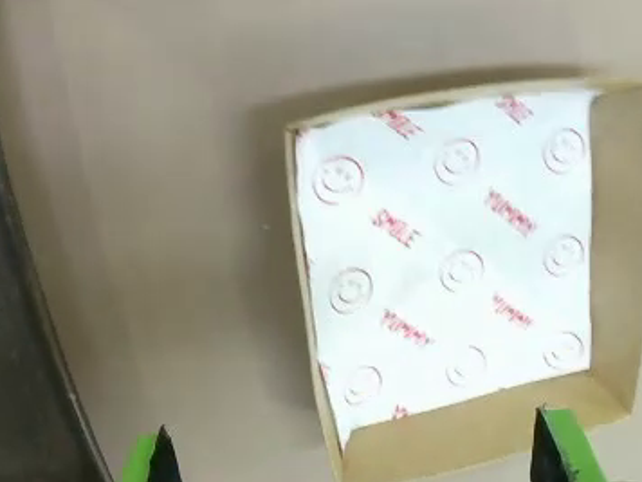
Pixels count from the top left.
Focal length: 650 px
Between point (155, 470) and point (294, 20), which is at greater depth? -> Point (294, 20).
Which sits closer to the camera, point (56, 58) or point (49, 403), in this frame? -> Point (56, 58).
Tell me the distance from the viewpoint to point (381, 118). -> Around 213 mm.
Which is closer to where the photo was taken from, point (210, 69) or point (577, 385)? -> Point (210, 69).
Tell me how far it is between point (155, 470) and point (49, 403). -> Around 136 mm.
